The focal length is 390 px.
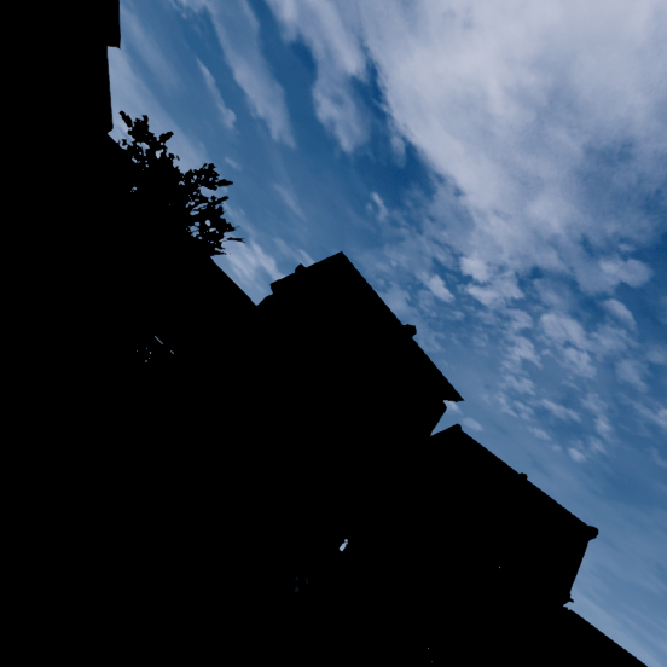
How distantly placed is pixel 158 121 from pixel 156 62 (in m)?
10.6

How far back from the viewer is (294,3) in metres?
76.7

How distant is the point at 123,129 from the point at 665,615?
5758 inches

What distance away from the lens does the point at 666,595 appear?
79.4 m

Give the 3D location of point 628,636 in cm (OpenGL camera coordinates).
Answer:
(6026, -6099, -7878)

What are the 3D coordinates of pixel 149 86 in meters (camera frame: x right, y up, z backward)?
(-36.04, 49.11, -75.72)

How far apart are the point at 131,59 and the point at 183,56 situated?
9.53 m

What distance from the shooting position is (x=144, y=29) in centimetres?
7238

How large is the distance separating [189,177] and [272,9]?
91.5 m

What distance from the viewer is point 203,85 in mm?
78634

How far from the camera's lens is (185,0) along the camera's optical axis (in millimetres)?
72508

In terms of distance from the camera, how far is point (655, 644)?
77455 millimetres

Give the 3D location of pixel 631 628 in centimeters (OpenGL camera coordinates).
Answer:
(6104, -5980, -7905)

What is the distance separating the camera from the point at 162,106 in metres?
77.7

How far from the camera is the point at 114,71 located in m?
72.9

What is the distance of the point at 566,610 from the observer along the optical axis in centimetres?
2234
